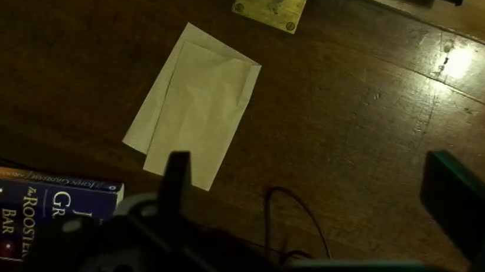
In photo terms, if a rope tied to the Rooster Bar paperback is pulled leftwards, does the Rooster Bar paperback move away from the centre or toward the centre? Answer: away from the centre
If the robot shifts sideways to the camera's left, does it go away from or toward the Rooster Bar paperback? Answer: toward
